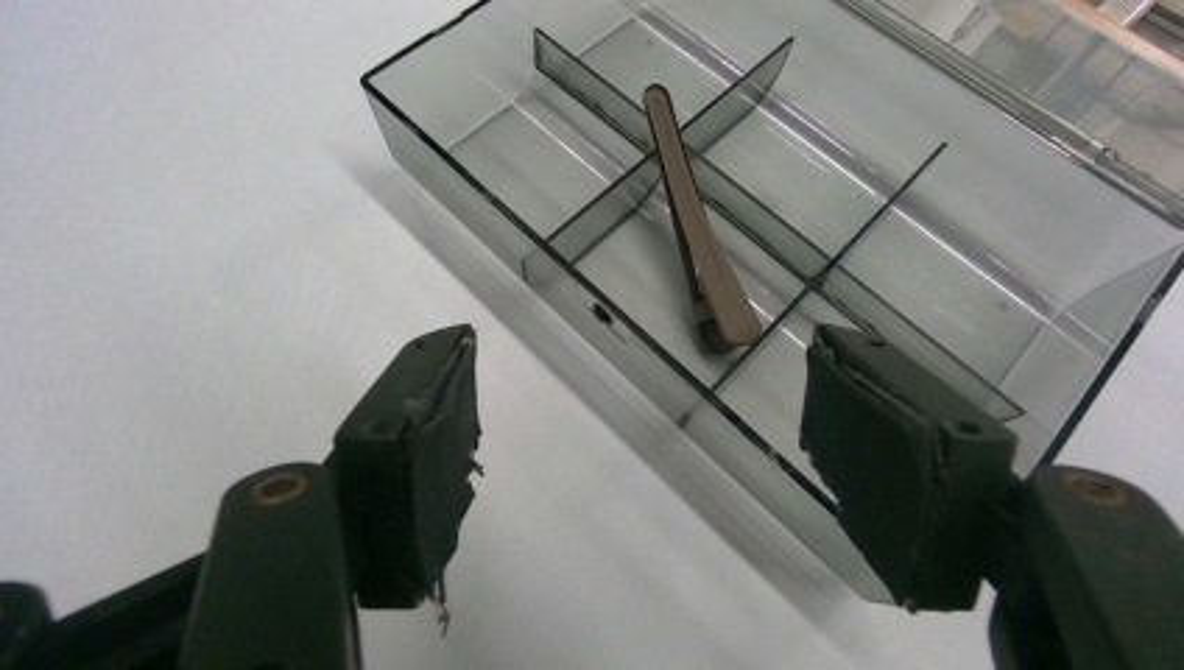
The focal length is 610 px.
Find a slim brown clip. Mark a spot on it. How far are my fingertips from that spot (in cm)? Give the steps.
Where the fingertips would meet: at (639, 369), depth ≈ 11.2 cm
Slim brown clip: at (730, 328), depth ≈ 16.5 cm
Ahead = object depth − fingertip depth = 16.5 − 11.2 = 5.3 cm
Right of the fingertips ≈ 2.9 cm
Down from the fingertips ≈ -0.8 cm
Distance = √(ahead² + right² + down²) = √(5.3² + 2.9² + (-0.8)²) = 6.1 cm
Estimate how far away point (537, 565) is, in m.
0.16
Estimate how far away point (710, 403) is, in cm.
12.8
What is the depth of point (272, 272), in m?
0.19
